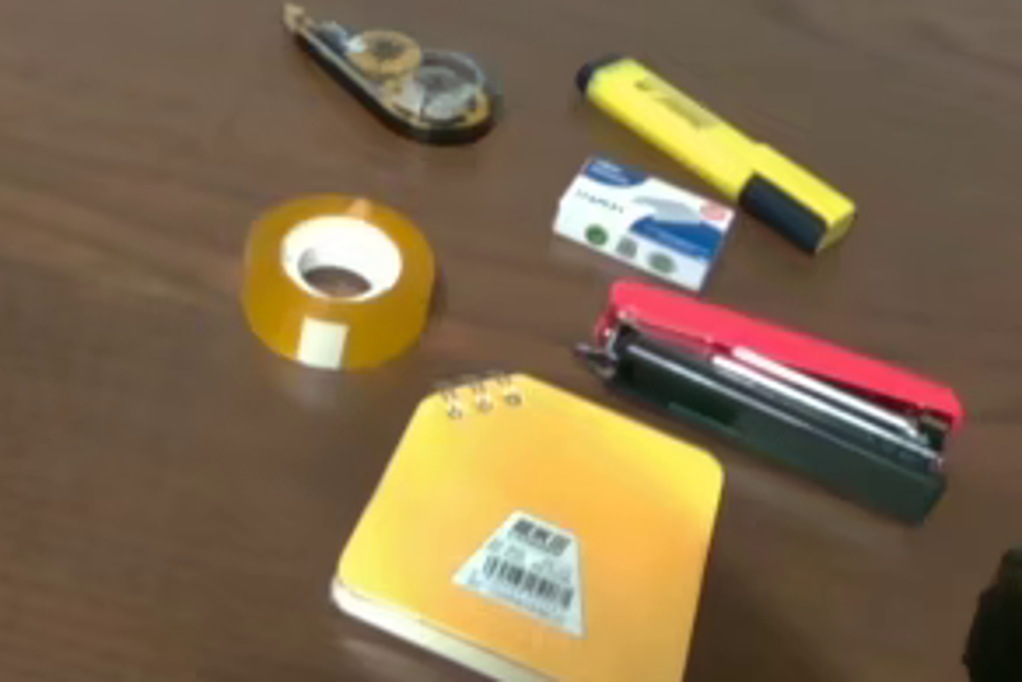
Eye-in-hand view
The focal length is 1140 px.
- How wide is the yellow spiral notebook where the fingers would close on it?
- 7.8 cm.
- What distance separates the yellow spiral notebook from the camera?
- 26.6 cm.
